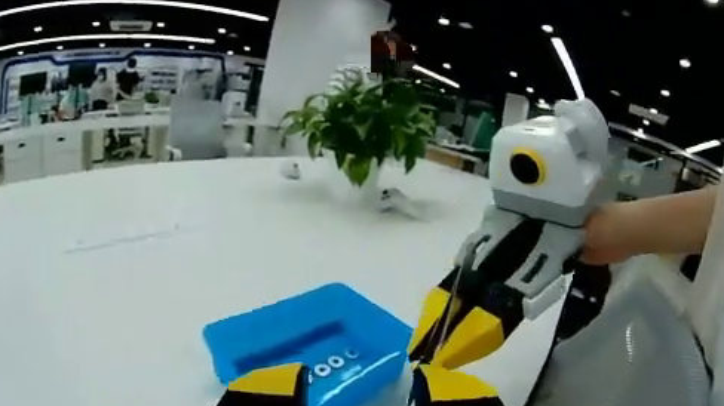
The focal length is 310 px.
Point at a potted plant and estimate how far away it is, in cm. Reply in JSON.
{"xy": [368, 125], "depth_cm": 67.8}
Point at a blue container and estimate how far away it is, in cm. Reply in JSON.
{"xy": [328, 329], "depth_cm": 33.4}
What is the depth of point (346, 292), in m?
0.339
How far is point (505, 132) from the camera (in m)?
0.186
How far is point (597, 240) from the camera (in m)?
0.184
